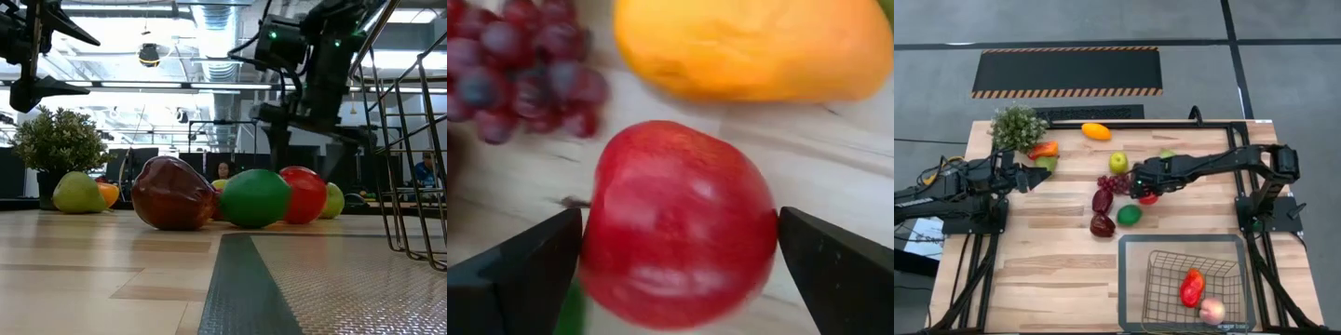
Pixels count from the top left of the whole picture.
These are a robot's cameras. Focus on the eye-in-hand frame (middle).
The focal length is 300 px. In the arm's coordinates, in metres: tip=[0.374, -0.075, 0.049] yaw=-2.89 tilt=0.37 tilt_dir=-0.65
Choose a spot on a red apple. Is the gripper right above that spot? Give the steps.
Red apple: at (676, 223)
Going straight down, the gripper lands at: (679, 220)
Error right in the image ≈ 0.002 m
Error up in the image ≈ 0.003 m
Image right, in the arm's axes = (cos(yaw), sin(yaw)) = (cos(-2.89), sin(-2.89)) = (-0.969, -0.249)
Image up, in the arm's axes = (-sin(yaw), cos(yaw)) = (0.249, -0.969)
Move = error right × image right + error up × image up = 0.002 × (-0.969, -0.249) + 0.003 × (0.249, -0.969) = (-0.001, -0.003) m
New position = tip + move = (0.374, -0.075) + (-0.001, -0.003) = (0.373, -0.078) m
Length of the move = √((-0.001)² + (-0.003)²) = 0.003 m
Lined up (within 0.02 m)? 0.003 < 0.02, so yes
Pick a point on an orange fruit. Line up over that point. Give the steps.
Orange fruit: at (752, 47)
Going straight down, the gripper lands at: (679, 220)
Error right in the image ≈ 0.025 m
Error up in the image ≈ 0.064 m
Image right, in the arm's axes = (cos(yaw), sin(yaw)) = (cos(-2.89), sin(-2.89)) = (-0.969, -0.249)
Image up, in the arm's axes = (-sin(yaw), cos(yaw)) = (0.249, -0.969)
Move = error right × image right + error up × image up = 0.025 × (-0.969, -0.249) + 0.064 × (0.249, -0.969) = (-0.008, -0.068) m
New position = tip + move = (0.374, -0.075) + (-0.008, -0.068) = (0.366, -0.143) m
Length of the move = √((-0.008)² + (-0.068)²) = 0.068 m
Lined up to begin with (within 0.02 m)? 0.068 ≥ 0.02, so no
